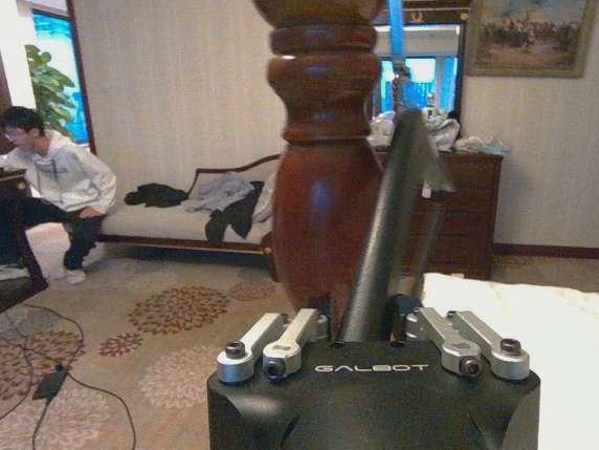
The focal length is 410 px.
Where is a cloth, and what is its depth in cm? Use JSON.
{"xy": [70, 178], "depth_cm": 285.1}
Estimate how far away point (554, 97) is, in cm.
303.6
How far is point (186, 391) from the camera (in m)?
1.839
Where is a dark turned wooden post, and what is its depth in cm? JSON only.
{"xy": [319, 1], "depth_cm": 22.5}
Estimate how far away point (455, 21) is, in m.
2.945
